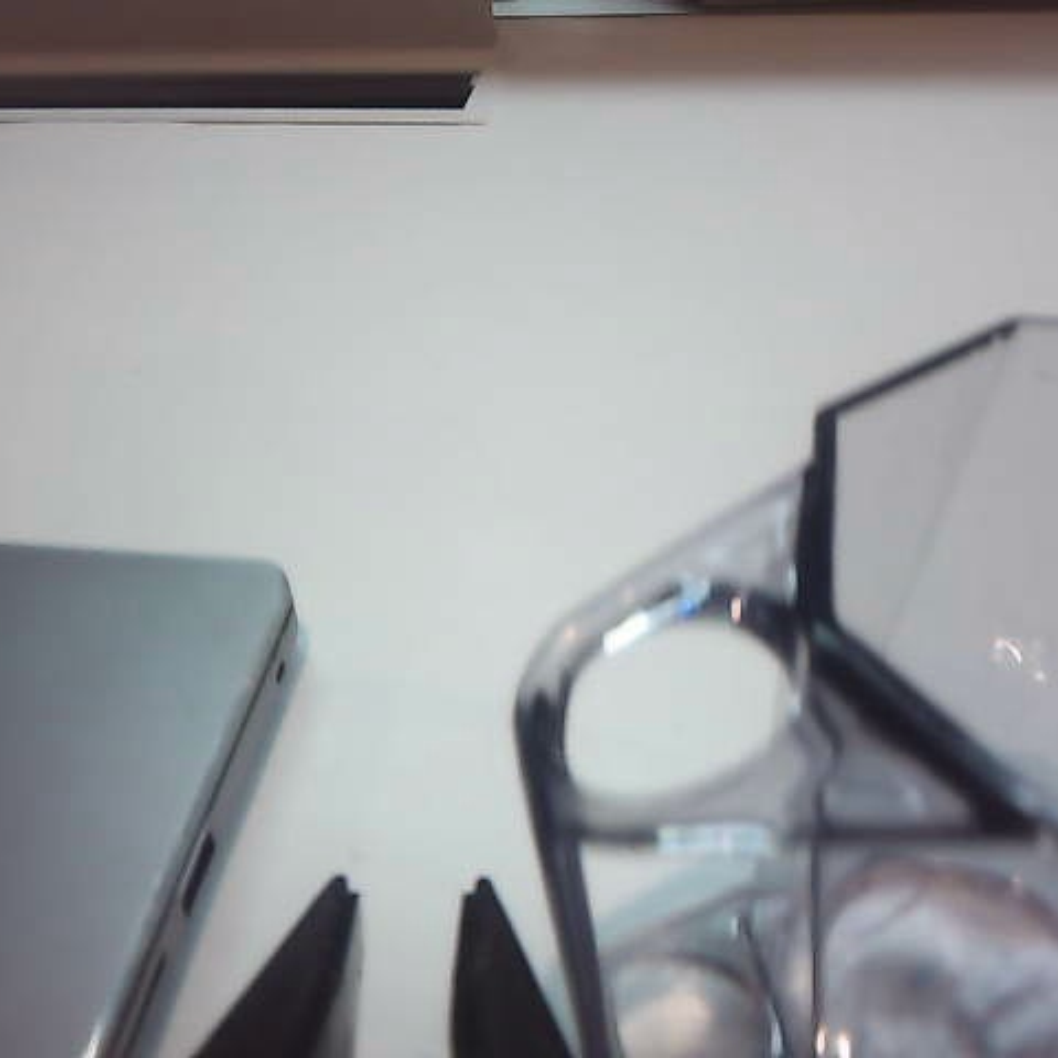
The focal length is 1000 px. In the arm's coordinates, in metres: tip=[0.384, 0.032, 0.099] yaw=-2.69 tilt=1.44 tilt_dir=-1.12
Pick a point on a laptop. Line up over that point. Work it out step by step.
Laptop: pixel (36, 726)
Going straight down, the gripper lands: below the picture
Error right in the picture ≈ -0.084 m
Error up in the picture ≈ 0.073 m
Picture right, in the arm's axes = (cos(yaw), sin(yaw)) = (cos(-2.69), sin(-2.69)) = (-0.900, -0.436)
Picture up, in the arm's axes = (-sin(yaw), cos(yaw)) = (0.436, -0.900)
Move = error right · picture right + error up · picture up = -0.084 · (-0.900, -0.436) + 0.073 · (0.436, -0.900) = (0.107, -0.029) m
Goal = tip + move = (0.384, 0.032) + (0.107, -0.029) = (0.491, 0.003) m
Distance to move = √(0.107² + (-0.029)²) = 0.111 m
Lined up before moving (within 0.02 m)? 0.111 ≥ 0.02, so no
